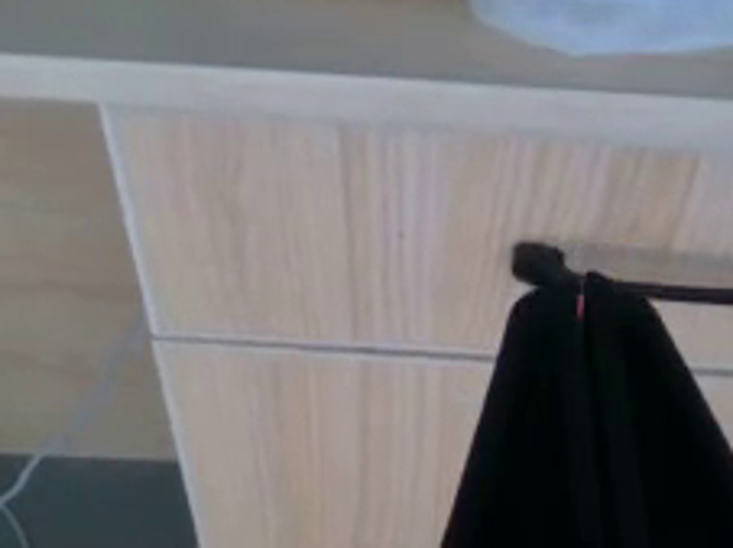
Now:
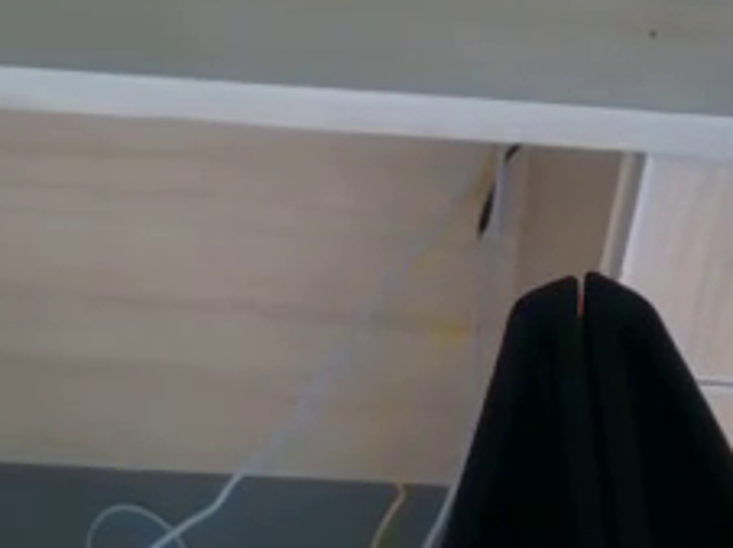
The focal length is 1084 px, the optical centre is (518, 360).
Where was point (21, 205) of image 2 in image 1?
out of view
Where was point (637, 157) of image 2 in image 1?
[97, 107]
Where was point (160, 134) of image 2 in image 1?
out of view
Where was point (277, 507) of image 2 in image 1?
[114, 490]
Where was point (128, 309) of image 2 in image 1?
out of view
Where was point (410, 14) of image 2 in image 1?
out of view
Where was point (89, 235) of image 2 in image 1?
out of view
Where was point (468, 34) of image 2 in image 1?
out of view
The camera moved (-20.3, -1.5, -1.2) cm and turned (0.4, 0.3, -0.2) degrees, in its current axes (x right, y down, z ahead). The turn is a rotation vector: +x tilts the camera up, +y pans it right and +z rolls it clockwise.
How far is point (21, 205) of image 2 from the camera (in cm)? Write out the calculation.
Match in image 1: out of view, so can't triangulate
Depth ~ 102.1 cm
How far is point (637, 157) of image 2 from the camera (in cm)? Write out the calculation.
Match in image 1: (97, 107)
Lens distortion: small
Corrected for the turn = (97, 107) rotated by (-0.4, -0.3, 0.2) degrees = (92, 113)
Disparity in x = 92 - 637 = -545 px
Pixels from centre = 92 - 518 = -426 px
Depth = (focal length * move right - pixels from centre * move ahead) / disparity = (1084 * (-20.3) - (-426) * (-1.2)) / (-545) = (-22005.2 - 511.2) / (-545) = -22516.4 / (-545) = 41.3 cm
